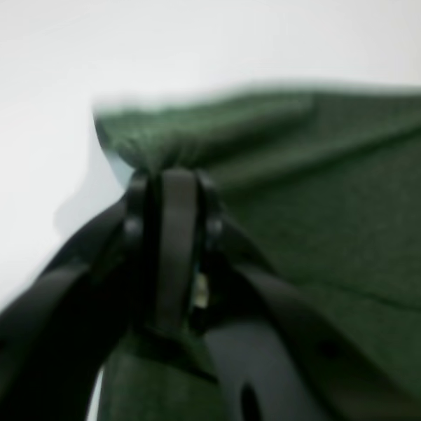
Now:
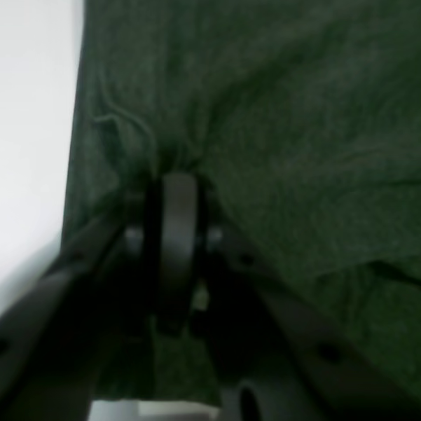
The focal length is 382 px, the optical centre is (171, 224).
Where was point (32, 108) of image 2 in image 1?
out of view
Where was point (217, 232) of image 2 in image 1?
on the gripper
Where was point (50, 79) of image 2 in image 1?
out of view
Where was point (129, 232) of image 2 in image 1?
on the gripper
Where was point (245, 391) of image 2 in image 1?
on the gripper
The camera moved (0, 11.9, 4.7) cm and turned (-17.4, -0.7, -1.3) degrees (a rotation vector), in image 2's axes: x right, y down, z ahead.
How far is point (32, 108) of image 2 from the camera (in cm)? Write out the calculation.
Same point in image 1: out of view, so can't triangulate
Depth by eye ≈ 12.4 cm
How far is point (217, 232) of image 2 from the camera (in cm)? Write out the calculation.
Same point in image 1: it moves with the camera, so can't triangulate
Depth by eye ≈ 9.5 cm
